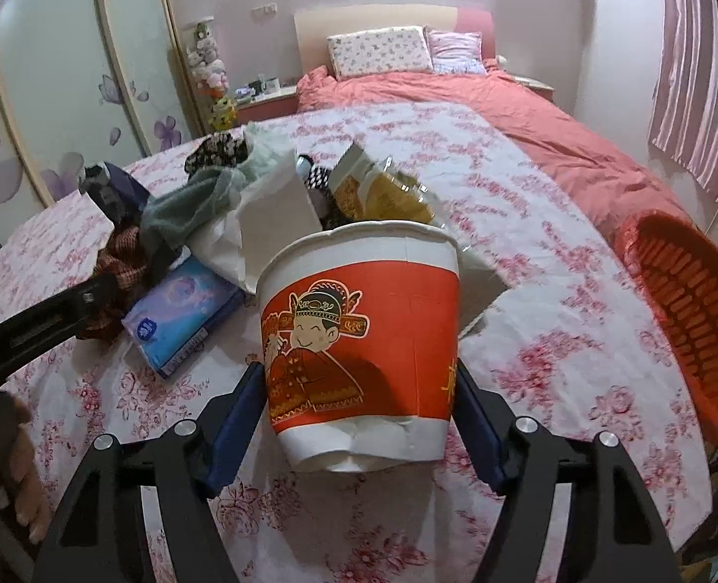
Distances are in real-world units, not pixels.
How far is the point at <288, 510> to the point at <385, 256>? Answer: roughly 11.1 centimeters
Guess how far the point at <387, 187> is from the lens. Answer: roughly 17.3 centimeters
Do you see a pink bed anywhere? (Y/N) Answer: Y
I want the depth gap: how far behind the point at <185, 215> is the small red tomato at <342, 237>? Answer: no small red tomato in view
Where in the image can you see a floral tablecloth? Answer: <557, 352>
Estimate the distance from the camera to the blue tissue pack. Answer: roughly 15.0 centimeters
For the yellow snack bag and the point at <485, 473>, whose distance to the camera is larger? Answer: the yellow snack bag
